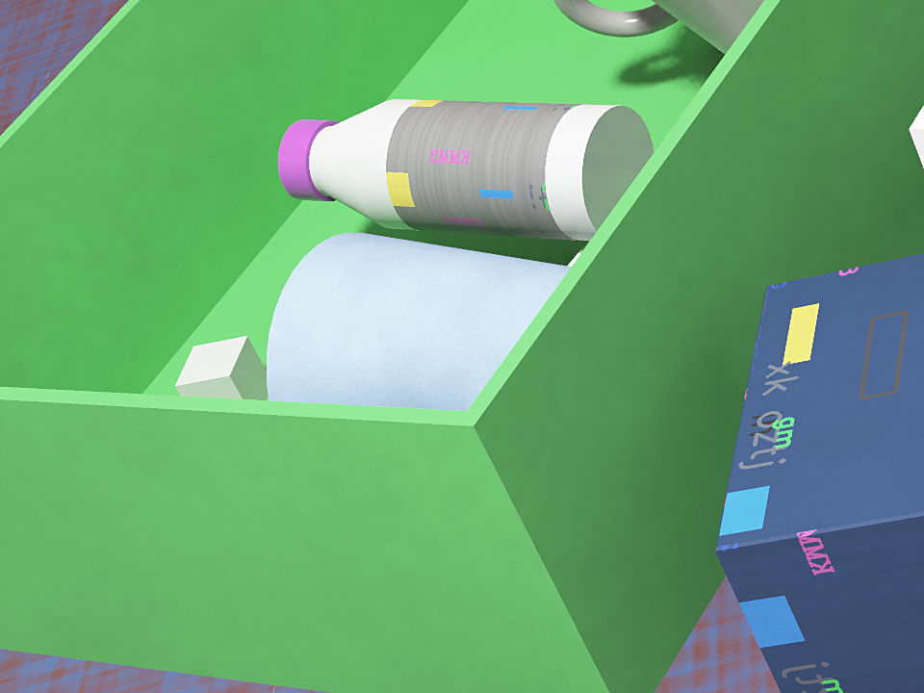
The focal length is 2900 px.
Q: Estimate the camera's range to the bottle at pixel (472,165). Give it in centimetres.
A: About 100.5 centimetres.
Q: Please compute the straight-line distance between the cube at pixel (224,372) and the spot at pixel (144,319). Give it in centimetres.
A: It's about 7.0 centimetres.
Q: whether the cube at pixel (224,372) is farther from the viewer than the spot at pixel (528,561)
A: yes
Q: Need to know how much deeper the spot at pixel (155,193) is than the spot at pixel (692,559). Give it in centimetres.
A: Depth difference is 23.5 centimetres.
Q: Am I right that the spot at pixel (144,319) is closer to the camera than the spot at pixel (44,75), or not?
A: yes
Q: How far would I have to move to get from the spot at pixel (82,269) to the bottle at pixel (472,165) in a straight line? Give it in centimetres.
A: Straight line: 16.5 centimetres.
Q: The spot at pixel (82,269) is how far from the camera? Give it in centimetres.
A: The camera is 107.6 centimetres from the spot at pixel (82,269).
